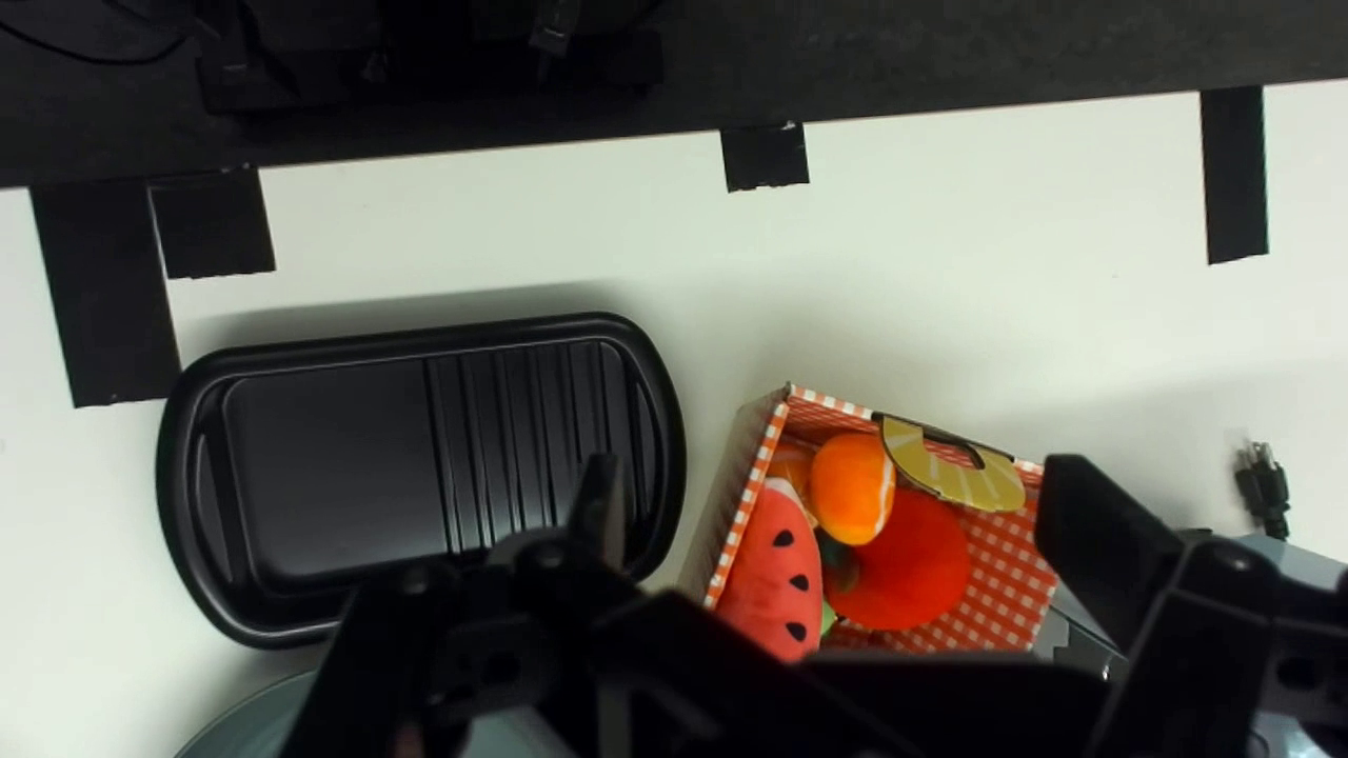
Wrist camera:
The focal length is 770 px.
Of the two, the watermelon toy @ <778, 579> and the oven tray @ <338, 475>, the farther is the oven tray.
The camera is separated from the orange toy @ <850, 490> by 37.9 centimeters.
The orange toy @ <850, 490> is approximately 4.2 centimeters in width.
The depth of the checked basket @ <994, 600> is 40.8 centimeters.
